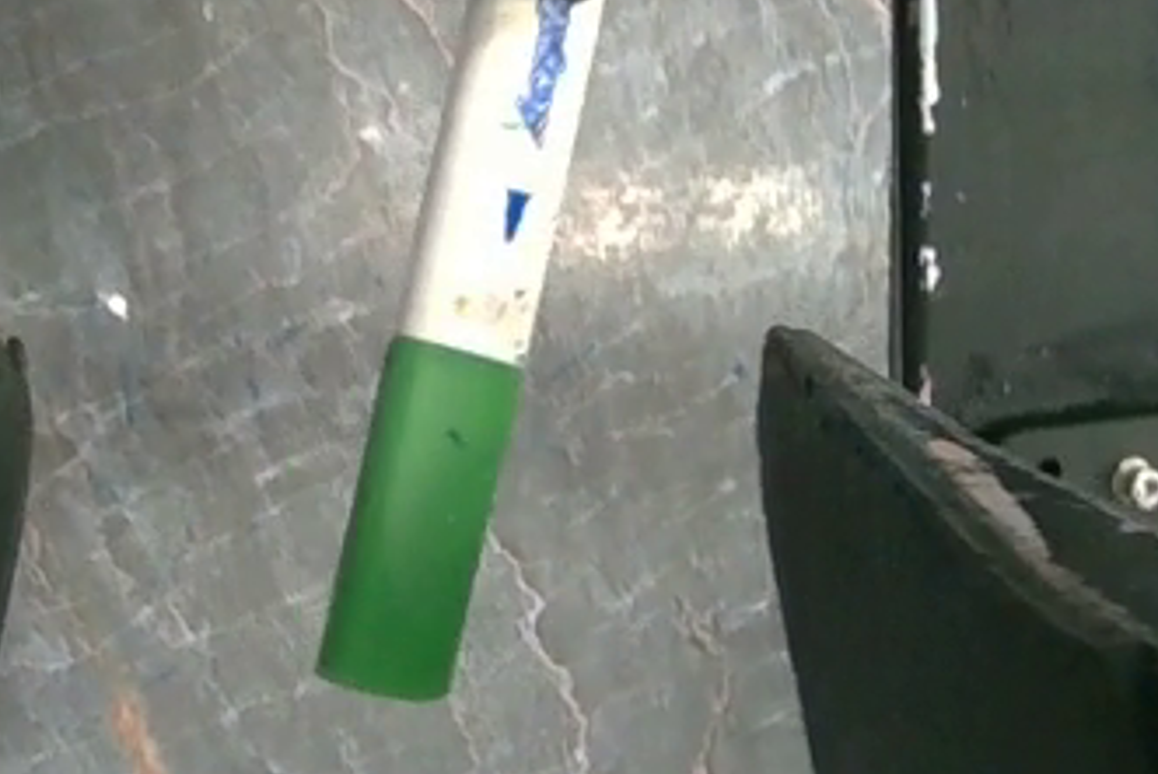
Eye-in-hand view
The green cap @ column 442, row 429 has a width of 0.5 inches.
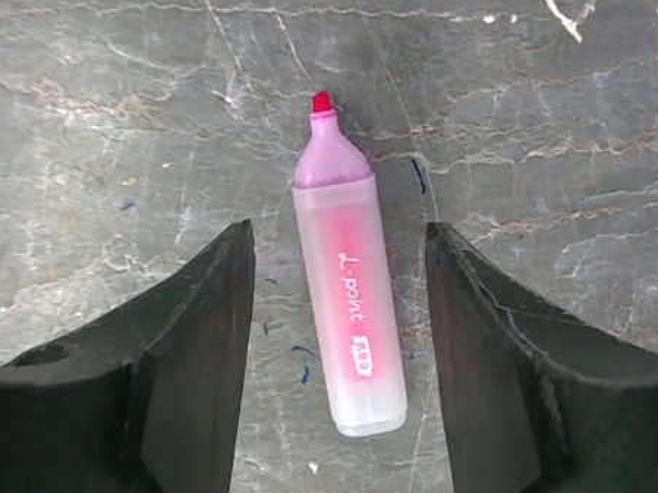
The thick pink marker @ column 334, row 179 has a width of 0.9 inches.
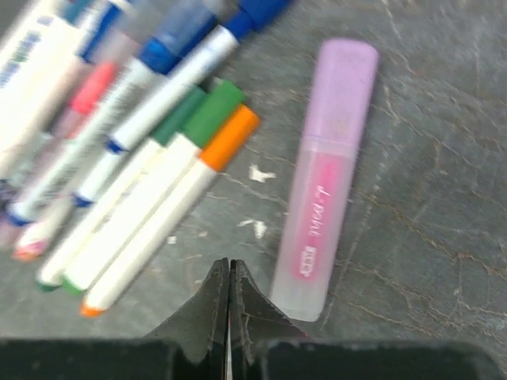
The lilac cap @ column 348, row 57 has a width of 0.9 inches.
